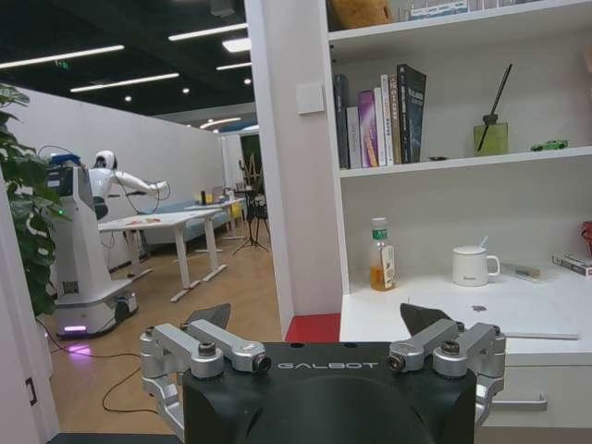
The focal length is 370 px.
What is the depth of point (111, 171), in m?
2.994
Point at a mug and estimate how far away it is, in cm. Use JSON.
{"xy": [474, 265], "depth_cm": 94.2}
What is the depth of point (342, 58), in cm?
104.9
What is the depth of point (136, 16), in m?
5.169
